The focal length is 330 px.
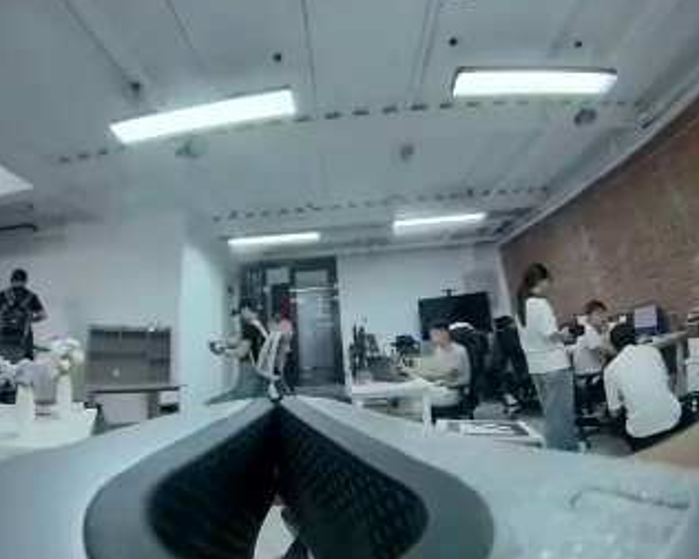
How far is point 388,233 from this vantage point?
5.555 m

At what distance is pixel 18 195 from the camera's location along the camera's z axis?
253.8cm

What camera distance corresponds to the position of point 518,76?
181.3 cm

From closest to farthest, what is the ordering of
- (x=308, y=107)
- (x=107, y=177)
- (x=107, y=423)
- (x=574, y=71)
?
(x=574, y=71) → (x=308, y=107) → (x=107, y=177) → (x=107, y=423)

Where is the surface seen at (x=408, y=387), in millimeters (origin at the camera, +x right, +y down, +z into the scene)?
(466, 845, 2644)

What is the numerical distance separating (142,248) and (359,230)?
3.286 meters

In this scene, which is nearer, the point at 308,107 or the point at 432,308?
the point at 308,107

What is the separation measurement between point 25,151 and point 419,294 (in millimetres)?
6042

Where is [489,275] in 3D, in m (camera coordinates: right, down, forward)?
(2.672, -0.043, 6.376)

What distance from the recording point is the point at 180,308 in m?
3.561

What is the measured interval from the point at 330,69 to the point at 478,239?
493.5 cm

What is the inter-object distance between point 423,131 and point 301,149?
1126mm

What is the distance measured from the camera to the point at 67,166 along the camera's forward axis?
2.482 m

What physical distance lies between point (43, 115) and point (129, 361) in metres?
2.557

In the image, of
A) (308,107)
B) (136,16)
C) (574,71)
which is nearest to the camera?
(136,16)

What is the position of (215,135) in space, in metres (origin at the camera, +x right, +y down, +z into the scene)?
(-1.145, -1.253, 2.579)

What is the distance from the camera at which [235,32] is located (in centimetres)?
158.1

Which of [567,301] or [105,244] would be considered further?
[567,301]

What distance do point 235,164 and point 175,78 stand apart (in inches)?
51.27

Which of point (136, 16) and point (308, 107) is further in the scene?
point (308, 107)

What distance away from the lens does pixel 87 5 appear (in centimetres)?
101.7

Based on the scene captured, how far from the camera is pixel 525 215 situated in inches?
206.32

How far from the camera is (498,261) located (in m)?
6.430
